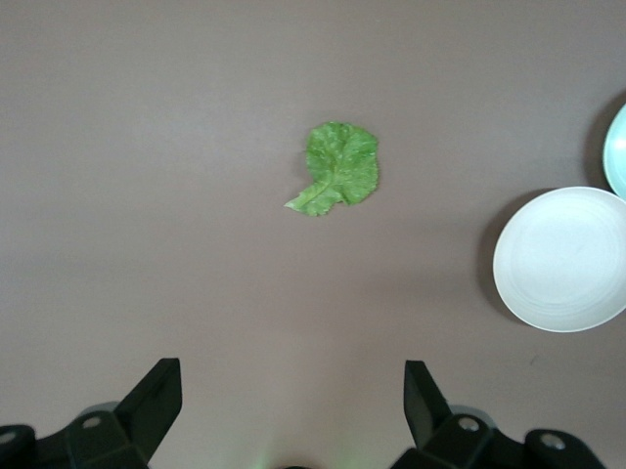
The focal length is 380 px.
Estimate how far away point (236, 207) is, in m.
0.624
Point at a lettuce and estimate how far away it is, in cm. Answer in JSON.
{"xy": [337, 168], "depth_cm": 59.2}
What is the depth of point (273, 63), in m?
0.580
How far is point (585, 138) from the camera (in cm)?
56.5
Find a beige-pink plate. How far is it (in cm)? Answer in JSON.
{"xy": [562, 259], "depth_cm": 59.0}
